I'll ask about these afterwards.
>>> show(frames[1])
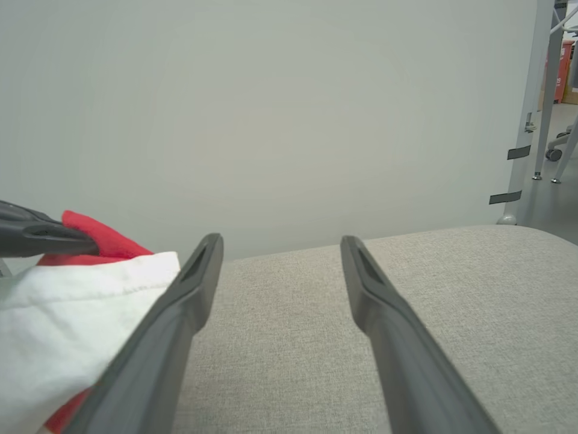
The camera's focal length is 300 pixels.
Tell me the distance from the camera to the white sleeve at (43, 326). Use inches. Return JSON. {"answer_in": 4.6}
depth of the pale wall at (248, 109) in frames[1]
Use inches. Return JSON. {"answer_in": 21.2}
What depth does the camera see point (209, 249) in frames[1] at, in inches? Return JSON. {"answer_in": 3.9}
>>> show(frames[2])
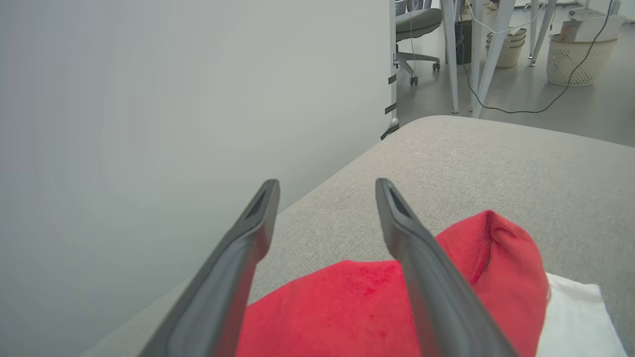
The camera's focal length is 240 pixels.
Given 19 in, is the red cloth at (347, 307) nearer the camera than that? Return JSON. {"answer": true}
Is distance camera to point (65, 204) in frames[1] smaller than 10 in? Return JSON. {"answer": false}
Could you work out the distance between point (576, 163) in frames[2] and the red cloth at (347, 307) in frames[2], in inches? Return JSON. {"answer_in": 15.7}
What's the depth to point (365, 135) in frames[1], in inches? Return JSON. {"answer_in": 22.5}
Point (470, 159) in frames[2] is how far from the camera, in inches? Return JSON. {"answer_in": 15.2}
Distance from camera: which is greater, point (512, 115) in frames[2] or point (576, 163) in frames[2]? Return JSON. {"answer": "point (512, 115) in frames[2]"}
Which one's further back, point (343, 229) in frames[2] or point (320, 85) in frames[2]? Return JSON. {"answer": "point (320, 85) in frames[2]"}
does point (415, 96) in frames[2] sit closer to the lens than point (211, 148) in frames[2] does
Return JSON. {"answer": false}
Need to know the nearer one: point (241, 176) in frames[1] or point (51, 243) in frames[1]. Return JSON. {"answer": "point (51, 243) in frames[1]"}
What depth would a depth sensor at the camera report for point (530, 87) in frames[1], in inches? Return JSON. {"answer_in": 21.3}
